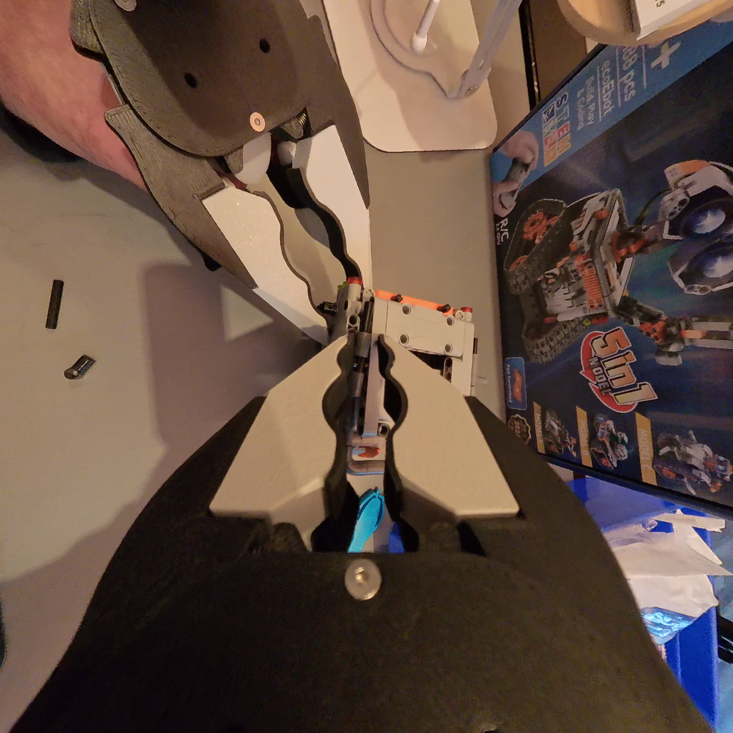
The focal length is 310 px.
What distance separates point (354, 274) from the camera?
0.597 feet

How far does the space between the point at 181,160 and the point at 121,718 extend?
0.480ft

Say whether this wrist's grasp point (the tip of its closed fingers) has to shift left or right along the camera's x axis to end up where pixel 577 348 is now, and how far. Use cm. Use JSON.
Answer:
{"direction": "right", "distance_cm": 17.1}

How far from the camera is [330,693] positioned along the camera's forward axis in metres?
0.039

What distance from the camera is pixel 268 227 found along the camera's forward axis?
0.459ft

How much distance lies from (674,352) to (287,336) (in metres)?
0.264

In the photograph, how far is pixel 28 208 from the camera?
0.193 meters

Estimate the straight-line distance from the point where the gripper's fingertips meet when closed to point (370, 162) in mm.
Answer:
215

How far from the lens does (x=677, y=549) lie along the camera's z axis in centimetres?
21.9

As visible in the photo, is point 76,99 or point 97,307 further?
point 97,307

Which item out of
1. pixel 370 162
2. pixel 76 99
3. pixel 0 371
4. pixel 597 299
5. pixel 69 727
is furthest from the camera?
pixel 370 162

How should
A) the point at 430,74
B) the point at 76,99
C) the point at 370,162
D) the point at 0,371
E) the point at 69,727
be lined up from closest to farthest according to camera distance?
the point at 69,727 → the point at 76,99 → the point at 0,371 → the point at 370,162 → the point at 430,74

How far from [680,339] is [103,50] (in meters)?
0.299

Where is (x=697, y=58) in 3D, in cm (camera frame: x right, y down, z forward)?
(18.8, -17.5, 17.5)

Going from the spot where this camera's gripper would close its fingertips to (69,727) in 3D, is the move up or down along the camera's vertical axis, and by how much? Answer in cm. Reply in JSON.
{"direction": "down", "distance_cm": 5.8}

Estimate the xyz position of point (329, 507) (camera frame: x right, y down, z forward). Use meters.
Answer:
(-0.009, 0.033, 0.073)

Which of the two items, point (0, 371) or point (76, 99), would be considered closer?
point (76, 99)

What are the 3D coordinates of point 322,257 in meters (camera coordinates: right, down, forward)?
(-0.038, -0.094, 0.263)

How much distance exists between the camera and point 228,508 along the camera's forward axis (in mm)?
63

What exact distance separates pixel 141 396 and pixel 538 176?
37.0 centimetres

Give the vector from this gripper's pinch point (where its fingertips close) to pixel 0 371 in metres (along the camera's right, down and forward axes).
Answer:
(-0.223, 0.018, 0.035)

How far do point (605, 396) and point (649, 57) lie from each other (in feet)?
0.729

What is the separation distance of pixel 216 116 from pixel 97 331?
0.560 feet

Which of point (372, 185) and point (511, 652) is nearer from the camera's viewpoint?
point (511, 652)

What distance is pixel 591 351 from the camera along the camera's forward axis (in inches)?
9.44

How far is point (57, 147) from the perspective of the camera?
0.199 meters

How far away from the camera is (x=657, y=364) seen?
0.200 metres
